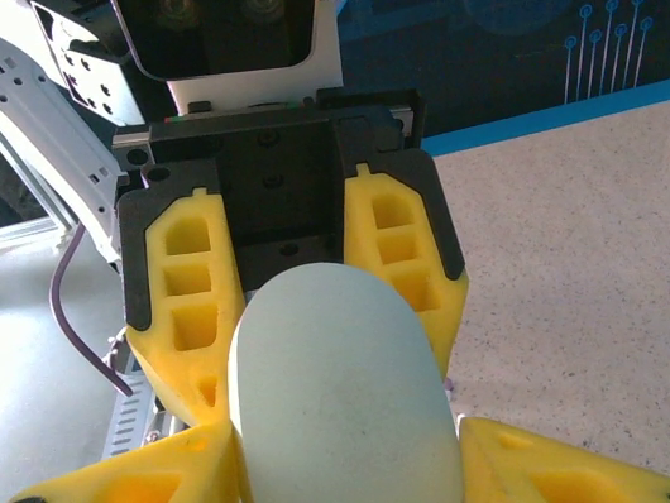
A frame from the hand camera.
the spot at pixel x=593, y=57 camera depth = 74cm
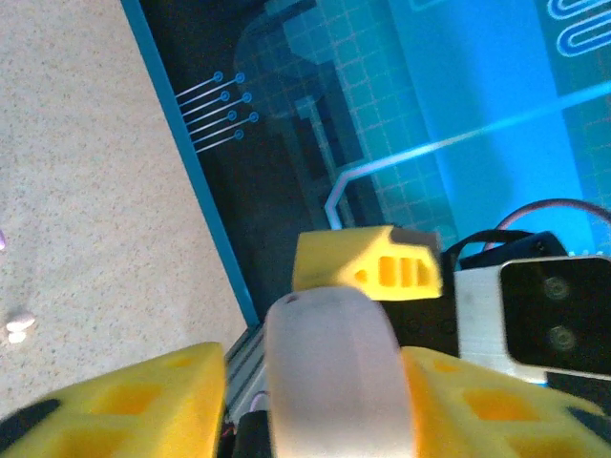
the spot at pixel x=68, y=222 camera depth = 41cm
